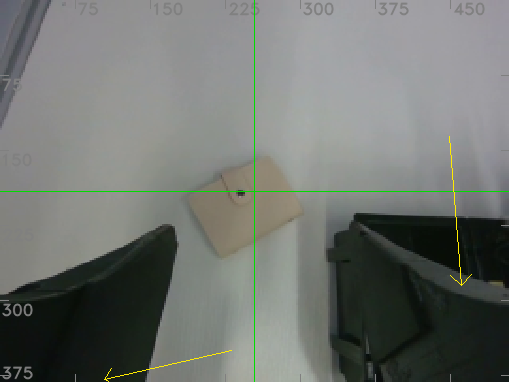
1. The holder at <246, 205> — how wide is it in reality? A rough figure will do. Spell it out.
Eleven centimetres
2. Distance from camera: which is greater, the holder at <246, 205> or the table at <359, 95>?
The table
